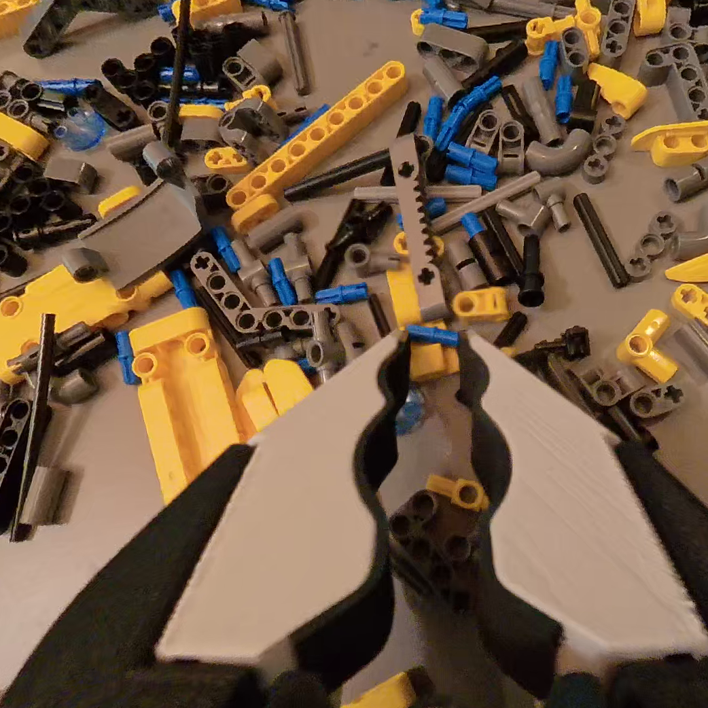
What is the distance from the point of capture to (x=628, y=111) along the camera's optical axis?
0.163 m

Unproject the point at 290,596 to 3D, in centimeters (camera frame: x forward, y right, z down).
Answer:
(6.9, -0.8, 3.1)

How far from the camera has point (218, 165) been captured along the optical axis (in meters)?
0.191

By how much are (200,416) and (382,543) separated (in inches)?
4.06

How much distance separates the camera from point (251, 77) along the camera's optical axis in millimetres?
195

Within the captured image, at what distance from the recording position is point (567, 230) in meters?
0.161

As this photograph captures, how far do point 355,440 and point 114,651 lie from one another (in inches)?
1.78

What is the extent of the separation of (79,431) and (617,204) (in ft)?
0.578

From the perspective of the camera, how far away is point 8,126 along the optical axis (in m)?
0.208

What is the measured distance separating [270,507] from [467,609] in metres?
0.073

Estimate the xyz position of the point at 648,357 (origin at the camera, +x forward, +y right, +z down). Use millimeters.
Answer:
(138, 80, 1)

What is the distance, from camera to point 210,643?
2.57 inches

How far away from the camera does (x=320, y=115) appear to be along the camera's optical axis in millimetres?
186

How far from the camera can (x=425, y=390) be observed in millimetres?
157

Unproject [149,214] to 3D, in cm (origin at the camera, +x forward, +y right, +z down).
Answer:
(18.3, -6.0, -4.1)

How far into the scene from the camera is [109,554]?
0.163 metres
